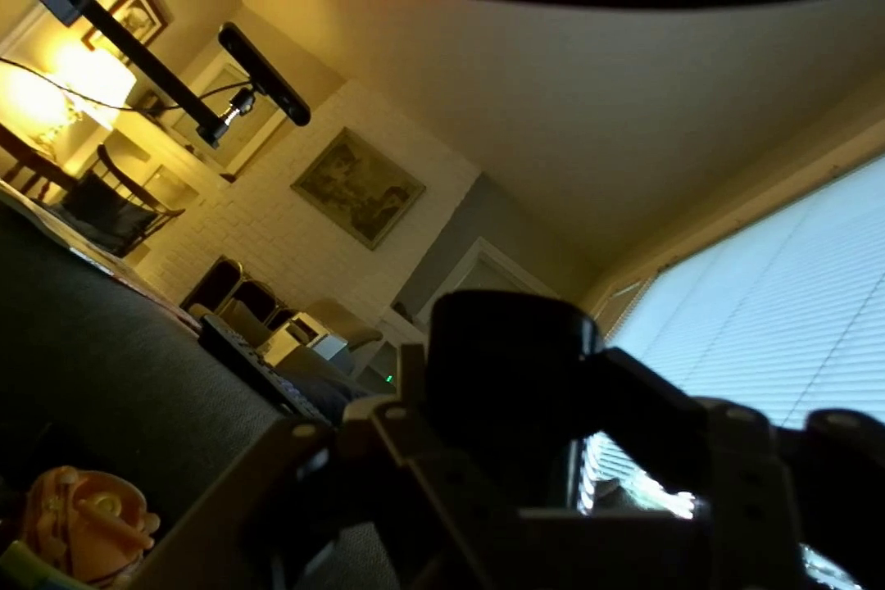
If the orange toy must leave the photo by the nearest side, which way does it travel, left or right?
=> Left
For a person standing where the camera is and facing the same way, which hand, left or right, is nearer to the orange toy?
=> Left
